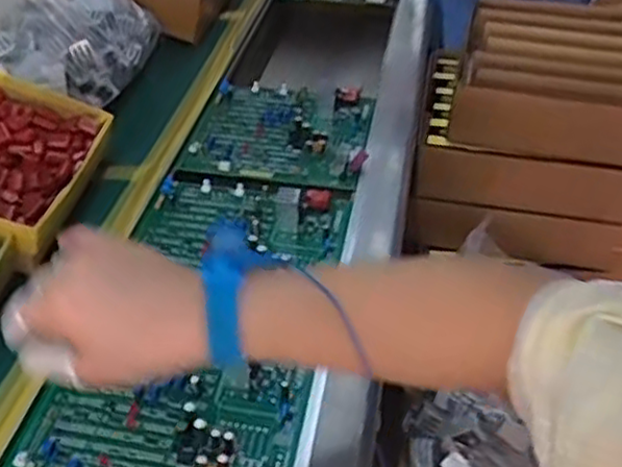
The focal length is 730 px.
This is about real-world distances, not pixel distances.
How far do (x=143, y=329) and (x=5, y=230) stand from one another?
0.802 ft

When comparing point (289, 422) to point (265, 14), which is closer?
point (289, 422)

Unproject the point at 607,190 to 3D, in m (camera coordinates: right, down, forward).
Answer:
(0.315, -0.046, 0.791)

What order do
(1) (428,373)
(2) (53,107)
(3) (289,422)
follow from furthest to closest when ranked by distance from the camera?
(2) (53,107) > (3) (289,422) > (1) (428,373)

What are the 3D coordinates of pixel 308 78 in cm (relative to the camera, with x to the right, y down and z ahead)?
(-0.3, -23.0, 108.4)

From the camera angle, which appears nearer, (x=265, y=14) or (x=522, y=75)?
(x=522, y=75)

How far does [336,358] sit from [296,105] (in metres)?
0.455

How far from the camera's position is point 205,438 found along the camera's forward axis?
0.480 meters

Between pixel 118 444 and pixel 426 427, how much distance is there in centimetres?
30.5

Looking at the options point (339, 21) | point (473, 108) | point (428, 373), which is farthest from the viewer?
point (339, 21)

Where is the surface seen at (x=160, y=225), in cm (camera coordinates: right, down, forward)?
(-13.7, -0.7, 65.7)

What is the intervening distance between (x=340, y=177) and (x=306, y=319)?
333 mm

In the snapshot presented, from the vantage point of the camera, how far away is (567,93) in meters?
0.745

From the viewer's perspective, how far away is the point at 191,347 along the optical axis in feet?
1.250

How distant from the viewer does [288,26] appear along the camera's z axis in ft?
3.511

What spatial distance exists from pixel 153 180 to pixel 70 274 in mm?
330

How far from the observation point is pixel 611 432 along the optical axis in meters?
0.318

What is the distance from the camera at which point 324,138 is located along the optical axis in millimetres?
751

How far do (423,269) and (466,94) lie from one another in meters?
0.371

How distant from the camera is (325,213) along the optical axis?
671 millimetres

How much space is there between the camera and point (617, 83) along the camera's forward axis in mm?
783

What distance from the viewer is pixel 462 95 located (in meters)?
0.767

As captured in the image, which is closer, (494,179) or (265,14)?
(494,179)
